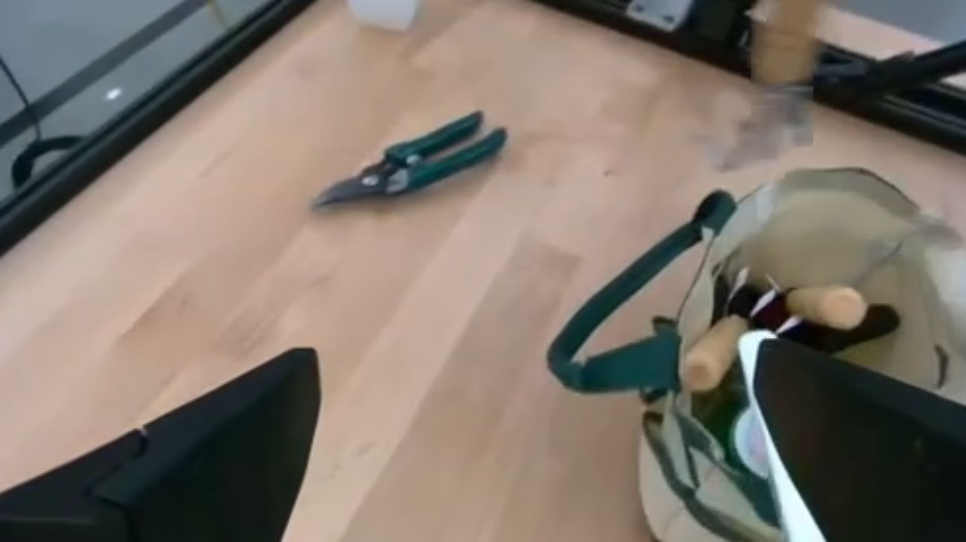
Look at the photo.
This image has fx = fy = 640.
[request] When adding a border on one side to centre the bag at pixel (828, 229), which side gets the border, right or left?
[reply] Right.
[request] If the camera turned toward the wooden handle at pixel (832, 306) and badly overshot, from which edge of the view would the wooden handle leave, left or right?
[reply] Left.
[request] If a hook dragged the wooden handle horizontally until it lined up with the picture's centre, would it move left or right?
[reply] Left.
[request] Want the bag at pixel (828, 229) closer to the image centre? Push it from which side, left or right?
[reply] Right.
